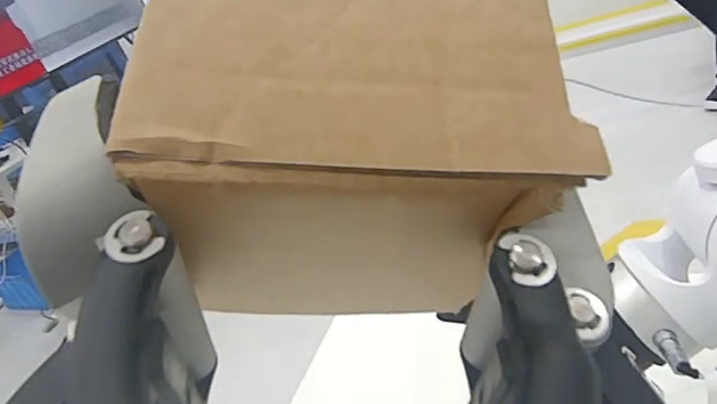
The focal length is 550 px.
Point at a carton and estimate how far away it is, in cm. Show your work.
Position in the image: (343, 25)
Endpoints: (124, 85), (567, 98)
Size in the image = √((567 − 124)² + (98 − 85)²) = 443 px
Physical size ≈ 7.6 cm
Distance from the camera = focal length × physical size / size in the image = 550 × 7.6 / 443 = 9.4 cm
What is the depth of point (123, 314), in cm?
7.6
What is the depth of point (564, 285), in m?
0.09
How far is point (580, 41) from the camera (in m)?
2.91
